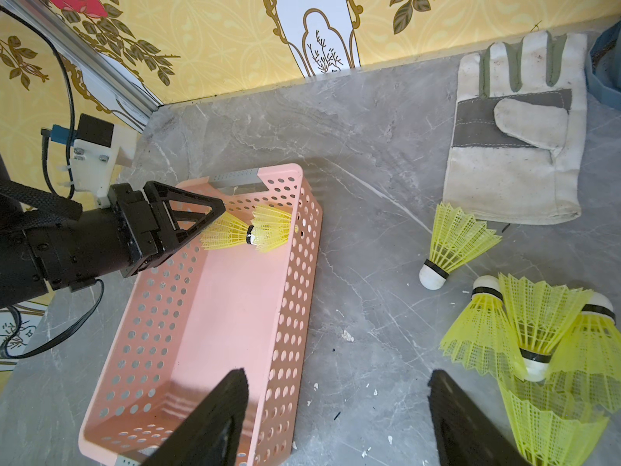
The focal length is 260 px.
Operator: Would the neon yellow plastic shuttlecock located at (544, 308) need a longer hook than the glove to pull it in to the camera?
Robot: no
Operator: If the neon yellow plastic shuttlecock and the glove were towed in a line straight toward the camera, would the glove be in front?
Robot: no
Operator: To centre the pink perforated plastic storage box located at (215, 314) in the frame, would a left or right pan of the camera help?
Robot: left
